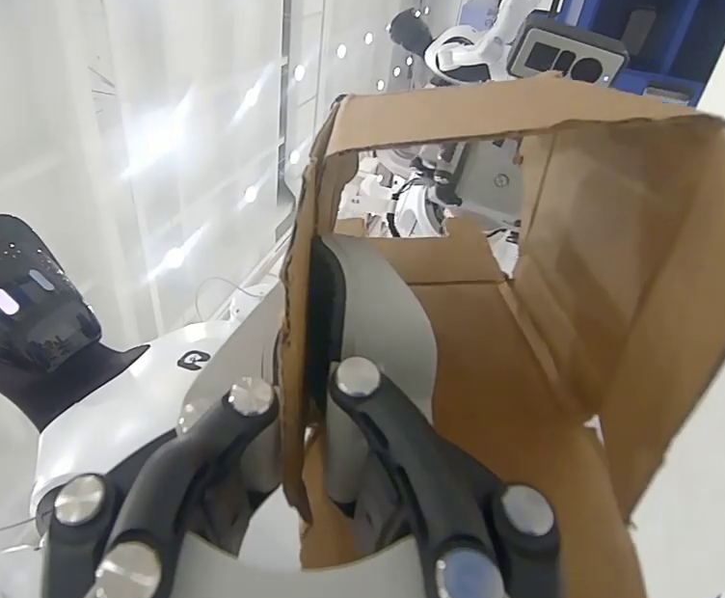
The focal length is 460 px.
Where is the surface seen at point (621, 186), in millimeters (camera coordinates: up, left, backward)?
(29, -66, -123)

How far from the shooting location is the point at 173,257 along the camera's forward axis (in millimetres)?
5027

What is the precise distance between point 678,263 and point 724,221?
0.013 metres

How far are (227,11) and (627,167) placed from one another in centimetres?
568.8

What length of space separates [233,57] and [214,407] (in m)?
5.747

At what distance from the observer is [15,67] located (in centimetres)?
303.2

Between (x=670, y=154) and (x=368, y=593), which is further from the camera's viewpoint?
(x=670, y=154)

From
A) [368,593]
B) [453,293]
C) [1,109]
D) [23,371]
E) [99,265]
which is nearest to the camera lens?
[368,593]

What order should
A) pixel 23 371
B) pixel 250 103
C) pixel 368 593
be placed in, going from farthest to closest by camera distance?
pixel 250 103 → pixel 23 371 → pixel 368 593

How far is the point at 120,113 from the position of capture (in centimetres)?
392.3

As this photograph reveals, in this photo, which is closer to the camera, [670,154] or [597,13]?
[670,154]

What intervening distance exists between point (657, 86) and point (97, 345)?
4.430 ft

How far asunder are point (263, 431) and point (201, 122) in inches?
212.31

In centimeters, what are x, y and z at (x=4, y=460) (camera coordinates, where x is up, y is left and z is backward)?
(-150.6, 321.5, -384.7)

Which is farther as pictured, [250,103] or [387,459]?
[250,103]

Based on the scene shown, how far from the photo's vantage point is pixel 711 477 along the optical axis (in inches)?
62.18

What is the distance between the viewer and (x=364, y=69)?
7135 mm

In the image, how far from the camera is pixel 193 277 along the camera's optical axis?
540.6 centimetres

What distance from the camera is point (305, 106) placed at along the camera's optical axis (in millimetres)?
6356

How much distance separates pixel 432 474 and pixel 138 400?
17.84 inches

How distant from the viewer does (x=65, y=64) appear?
334.7 centimetres

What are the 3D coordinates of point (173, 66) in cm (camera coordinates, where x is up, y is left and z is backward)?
(236.7, 181.7, -427.4)

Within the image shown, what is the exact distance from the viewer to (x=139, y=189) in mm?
4354
